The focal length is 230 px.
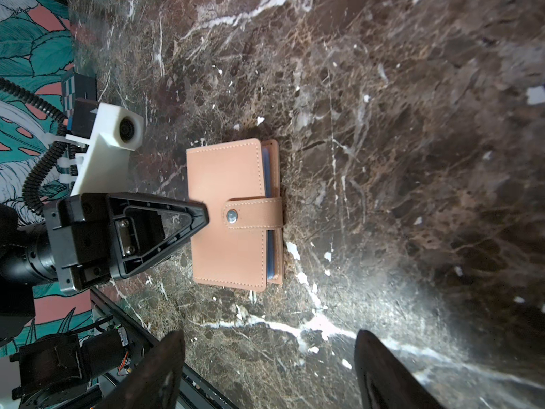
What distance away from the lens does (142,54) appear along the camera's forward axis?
0.319m

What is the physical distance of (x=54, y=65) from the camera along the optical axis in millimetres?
583

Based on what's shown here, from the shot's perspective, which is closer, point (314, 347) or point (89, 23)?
point (314, 347)

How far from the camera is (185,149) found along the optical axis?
26.2cm

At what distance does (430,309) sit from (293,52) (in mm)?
170

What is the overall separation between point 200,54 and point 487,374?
303 millimetres

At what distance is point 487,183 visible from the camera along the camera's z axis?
10.3 cm

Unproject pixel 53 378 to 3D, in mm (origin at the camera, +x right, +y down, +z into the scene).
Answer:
(-318, 235, 317)

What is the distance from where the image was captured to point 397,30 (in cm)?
12.3

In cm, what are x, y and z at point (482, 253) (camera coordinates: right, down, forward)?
(9.5, 2.1, 10.6)

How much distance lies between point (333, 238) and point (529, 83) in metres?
0.107

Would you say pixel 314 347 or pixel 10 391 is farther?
pixel 10 391

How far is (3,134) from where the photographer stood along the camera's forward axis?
515 mm

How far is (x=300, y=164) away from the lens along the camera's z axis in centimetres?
16.5

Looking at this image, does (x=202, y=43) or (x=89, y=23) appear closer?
(x=202, y=43)

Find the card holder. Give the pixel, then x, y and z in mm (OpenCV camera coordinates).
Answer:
(232, 212), at (-31, 6, 177)

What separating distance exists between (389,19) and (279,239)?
0.139 meters

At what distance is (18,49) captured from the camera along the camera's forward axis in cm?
53.6
